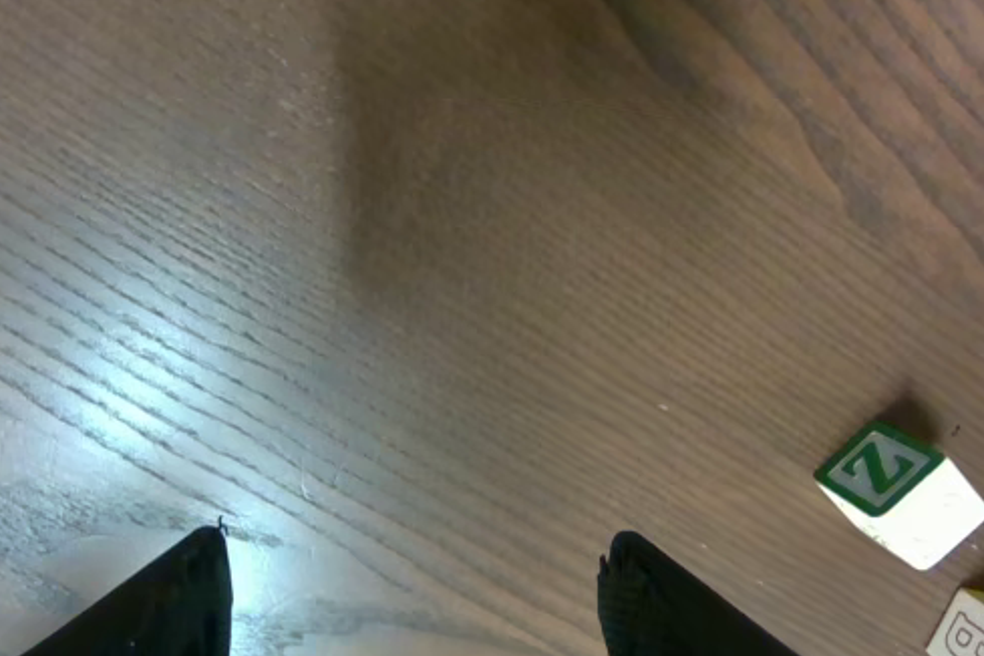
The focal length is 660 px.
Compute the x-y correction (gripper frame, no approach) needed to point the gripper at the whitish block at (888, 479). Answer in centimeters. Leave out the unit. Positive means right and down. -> [15.5, 6.4]
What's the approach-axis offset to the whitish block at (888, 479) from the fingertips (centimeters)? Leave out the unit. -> 9.9
